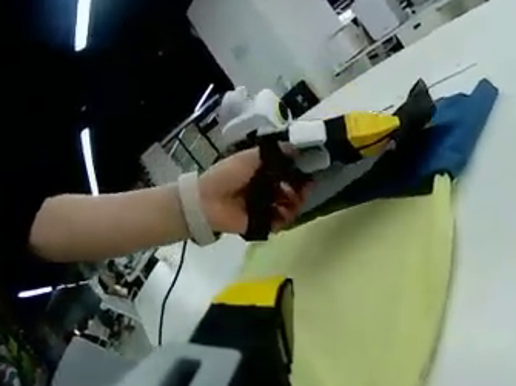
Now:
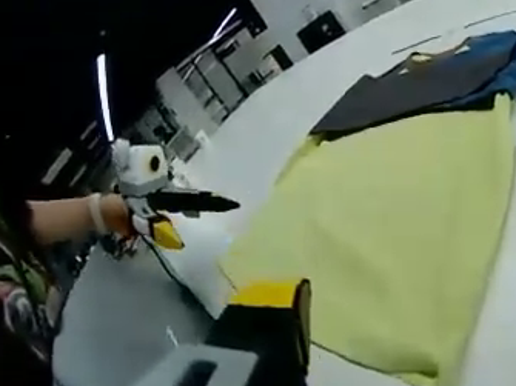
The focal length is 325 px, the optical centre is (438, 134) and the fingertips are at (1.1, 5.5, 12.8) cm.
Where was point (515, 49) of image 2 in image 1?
[461, 116]
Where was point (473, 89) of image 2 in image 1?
[413, 171]
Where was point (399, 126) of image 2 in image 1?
[342, 217]
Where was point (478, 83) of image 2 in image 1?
[418, 163]
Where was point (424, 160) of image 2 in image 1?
[360, 258]
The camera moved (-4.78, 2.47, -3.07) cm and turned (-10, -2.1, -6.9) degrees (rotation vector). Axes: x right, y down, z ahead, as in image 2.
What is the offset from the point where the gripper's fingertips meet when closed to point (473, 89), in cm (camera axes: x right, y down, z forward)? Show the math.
Match in image 1: (413, 171)
Lens distortion: small
Without the rotation = (413, 171) rotated by (10, 2.1, 6.9) degrees = (424, 112)
Parallax in x = 424 - 473 = -49 px
Pixels from centre = 424 - 438 = -14 px
Depth = (focal length * move right - pixels from centre * move ahead) / parallax = (325 * (-4.78) - (-14) * (-3.07)) / (-49) = (-1553.5 - 42.98) / (-49) = -1596.48 / (-49) = 32.6 cm
Right of the camera = (x - centre x) * depth / focal length = (473 - 438) * 32.6 / 325 = 3.5 cm
Down from the camera = (y - centre y) * depth / focal length = (89 - 134) * 32.6 / 325 = -4.5 cm
From the fingertips = (right, down, depth) - fingertips = (3.5, -4.5, 32.6) - (1.1, 5.5, 12.8) = (2.4, -10.0, 19.8) cm
Would the fingertips close on that exact spot? no
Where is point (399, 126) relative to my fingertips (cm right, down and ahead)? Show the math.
Match in image 1: (342, 217)
Lens distortion: too large to triangulate
Depth by eye ~ 36.4 cm
Right of the camera = (x - centre x) * depth / focal length = (399 - 438) * 36.4 / 325 = -4.4 cm
Down from the camera = (y - centre y) * depth / focal length = (126 - 134) * 36.4 / 325 = -0.9 cm
From the fingertips = (right, down, depth) - fingertips = (-4.4, -0.9, 36.4) - (1.1, 5.5, 12.8) = (-5.5, -6.4, 23.6) cm
Would the fingertips close on that exact spot? no
